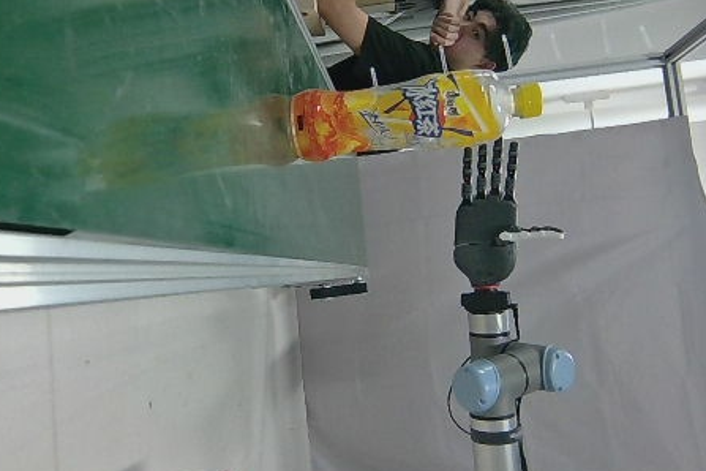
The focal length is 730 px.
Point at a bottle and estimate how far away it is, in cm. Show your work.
Position in the image: (457, 109)
Edges: (413, 82), (419, 146)
Size in pixels = √((419 − 413)² + (146 − 82)²) = 64 px
Actual size ≈ 5.9 cm
Distance from the camera = focal length × actual size ÷ size in pixels = 730 × 5.9 ÷ 64 = 67.3 cm
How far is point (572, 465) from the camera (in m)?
1.59
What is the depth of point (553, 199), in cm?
165.3
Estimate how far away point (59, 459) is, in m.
0.58
